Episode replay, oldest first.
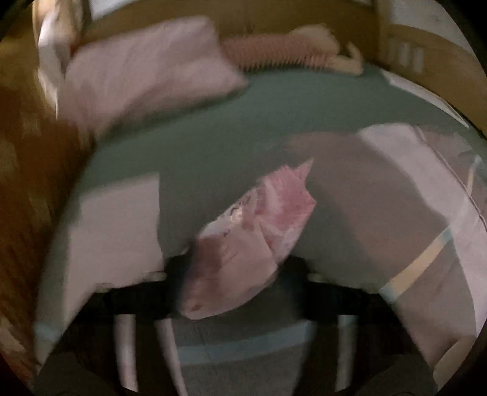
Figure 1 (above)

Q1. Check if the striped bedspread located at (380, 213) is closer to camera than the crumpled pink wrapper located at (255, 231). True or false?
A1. False.

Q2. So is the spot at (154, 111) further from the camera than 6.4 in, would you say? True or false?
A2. True.

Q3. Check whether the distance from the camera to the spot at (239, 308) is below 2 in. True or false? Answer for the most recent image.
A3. False.

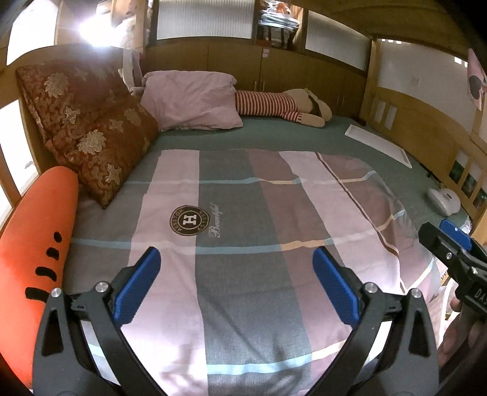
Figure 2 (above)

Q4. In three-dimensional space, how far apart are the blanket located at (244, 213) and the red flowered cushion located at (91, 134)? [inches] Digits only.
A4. 16.7

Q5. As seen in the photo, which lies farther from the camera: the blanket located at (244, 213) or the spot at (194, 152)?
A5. spot at (194, 152)

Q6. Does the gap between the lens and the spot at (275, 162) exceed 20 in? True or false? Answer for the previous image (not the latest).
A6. False.

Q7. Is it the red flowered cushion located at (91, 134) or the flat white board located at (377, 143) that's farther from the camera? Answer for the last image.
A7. flat white board

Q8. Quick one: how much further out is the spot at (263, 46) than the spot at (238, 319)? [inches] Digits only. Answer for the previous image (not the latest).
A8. 14.9

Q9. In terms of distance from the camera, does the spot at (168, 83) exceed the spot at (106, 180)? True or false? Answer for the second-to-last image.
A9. True.

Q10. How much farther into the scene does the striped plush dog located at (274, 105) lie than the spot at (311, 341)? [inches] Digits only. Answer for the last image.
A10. 31.4

